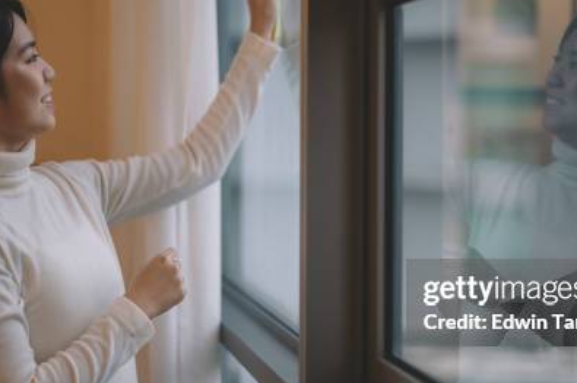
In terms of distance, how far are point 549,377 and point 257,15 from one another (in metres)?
0.96

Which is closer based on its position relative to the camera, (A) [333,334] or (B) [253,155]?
(A) [333,334]

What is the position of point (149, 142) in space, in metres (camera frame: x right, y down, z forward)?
(-0.32, -0.11, 2.15)

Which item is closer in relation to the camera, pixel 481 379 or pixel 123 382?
pixel 481 379

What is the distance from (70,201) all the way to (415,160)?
627 mm

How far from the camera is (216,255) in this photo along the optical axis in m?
2.15

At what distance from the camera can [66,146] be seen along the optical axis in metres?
3.34

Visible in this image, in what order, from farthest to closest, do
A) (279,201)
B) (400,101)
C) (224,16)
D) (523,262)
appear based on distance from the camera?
(224,16) → (279,201) → (400,101) → (523,262)

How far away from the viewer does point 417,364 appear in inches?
53.0

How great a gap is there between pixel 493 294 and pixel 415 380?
0.24m

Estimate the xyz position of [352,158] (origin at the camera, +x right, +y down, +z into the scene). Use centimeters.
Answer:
(10, -5, 150)

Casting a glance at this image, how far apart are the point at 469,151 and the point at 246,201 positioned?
1.20m

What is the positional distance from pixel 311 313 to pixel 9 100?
593mm

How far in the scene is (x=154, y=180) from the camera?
1.78 metres

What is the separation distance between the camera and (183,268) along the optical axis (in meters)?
2.11

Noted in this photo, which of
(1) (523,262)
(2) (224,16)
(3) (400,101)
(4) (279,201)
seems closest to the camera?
(1) (523,262)

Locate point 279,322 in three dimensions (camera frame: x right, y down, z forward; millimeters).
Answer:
(-19, 289, 2036)

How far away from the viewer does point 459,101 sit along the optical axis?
1.21m

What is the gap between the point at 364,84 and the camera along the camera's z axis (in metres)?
1.49

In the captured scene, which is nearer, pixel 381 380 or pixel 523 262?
pixel 523 262

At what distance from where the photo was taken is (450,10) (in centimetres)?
121

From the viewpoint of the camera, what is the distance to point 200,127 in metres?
1.83

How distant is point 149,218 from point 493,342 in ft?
3.84
